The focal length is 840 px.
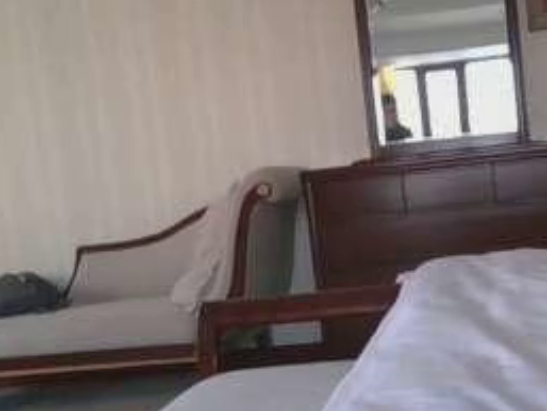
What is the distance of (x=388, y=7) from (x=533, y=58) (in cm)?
67.4

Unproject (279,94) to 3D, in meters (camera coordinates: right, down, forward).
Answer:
(0.043, -0.496, 3.916)

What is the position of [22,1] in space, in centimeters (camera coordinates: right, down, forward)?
(-111.4, -92.1, 419.4)

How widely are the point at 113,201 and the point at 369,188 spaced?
1354 millimetres

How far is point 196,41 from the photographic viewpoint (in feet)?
13.127

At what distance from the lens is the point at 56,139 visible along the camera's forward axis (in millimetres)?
4188

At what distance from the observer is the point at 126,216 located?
4123mm

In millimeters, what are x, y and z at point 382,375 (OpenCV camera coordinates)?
(120, 189, 916)

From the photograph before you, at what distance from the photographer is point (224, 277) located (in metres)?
3.243

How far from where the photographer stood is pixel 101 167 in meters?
4.142

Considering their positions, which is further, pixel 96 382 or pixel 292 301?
pixel 96 382

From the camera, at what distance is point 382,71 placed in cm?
375.6

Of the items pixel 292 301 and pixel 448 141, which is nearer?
pixel 292 301

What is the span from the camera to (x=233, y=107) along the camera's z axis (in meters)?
3.974

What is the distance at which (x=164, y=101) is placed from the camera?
405.2cm

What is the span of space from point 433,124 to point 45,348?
185.0 centimetres

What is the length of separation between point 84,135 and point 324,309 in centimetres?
254.4

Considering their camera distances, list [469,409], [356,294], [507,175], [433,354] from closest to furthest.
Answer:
[469,409]
[433,354]
[356,294]
[507,175]

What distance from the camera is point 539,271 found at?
141.9 centimetres

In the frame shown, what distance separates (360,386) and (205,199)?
3.165m

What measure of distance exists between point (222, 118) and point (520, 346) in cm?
316.6

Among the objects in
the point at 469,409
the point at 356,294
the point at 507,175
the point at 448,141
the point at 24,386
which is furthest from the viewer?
the point at 24,386

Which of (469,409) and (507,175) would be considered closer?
(469,409)
